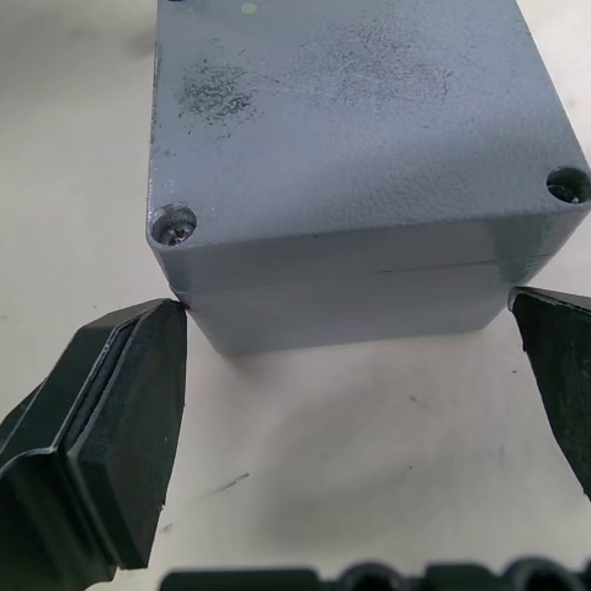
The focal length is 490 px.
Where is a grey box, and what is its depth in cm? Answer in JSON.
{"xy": [372, 165], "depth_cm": 7.7}
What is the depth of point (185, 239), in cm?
7.4
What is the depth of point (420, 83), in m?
0.084
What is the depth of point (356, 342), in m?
0.121
